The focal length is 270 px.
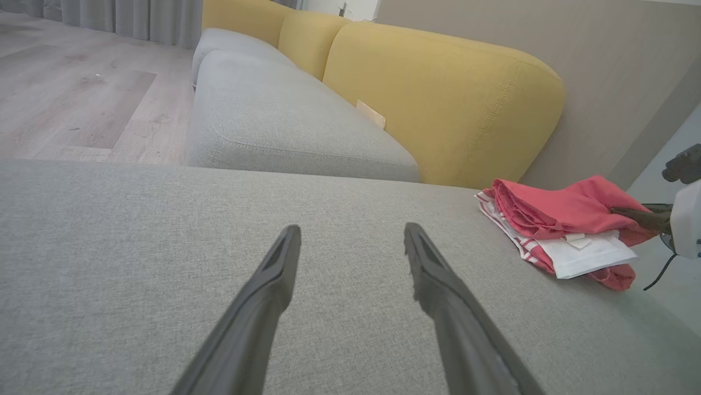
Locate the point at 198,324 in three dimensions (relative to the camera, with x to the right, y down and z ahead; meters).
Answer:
(-0.090, 0.069, 0.157)

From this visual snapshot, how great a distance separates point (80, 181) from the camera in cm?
23.9

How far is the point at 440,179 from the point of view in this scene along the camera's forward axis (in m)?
0.761

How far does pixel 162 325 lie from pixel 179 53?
3272 mm

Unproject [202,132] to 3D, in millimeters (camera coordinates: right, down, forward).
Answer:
(-300, -156, 540)

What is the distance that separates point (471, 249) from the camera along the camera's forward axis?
32.5cm

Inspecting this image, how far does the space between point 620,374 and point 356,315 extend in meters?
0.272

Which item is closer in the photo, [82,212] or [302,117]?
[82,212]

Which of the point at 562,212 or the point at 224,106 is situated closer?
the point at 562,212

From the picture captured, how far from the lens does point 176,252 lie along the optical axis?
0.641ft

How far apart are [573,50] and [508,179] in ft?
1.302

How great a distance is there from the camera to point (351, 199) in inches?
13.78

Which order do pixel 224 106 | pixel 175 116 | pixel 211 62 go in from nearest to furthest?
pixel 224 106
pixel 211 62
pixel 175 116

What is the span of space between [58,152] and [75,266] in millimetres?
1031

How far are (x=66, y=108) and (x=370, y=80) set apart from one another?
50.10 inches

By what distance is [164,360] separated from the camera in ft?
0.450

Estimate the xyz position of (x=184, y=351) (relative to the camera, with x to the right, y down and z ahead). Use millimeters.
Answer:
(-91, 78, 143)

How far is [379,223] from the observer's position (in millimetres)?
312

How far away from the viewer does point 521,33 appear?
85.4cm

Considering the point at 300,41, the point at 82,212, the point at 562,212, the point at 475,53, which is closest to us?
the point at 82,212

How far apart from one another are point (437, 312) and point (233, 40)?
2.145 metres

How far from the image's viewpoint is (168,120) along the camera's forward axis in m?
1.240

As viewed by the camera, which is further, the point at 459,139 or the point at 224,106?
the point at 459,139
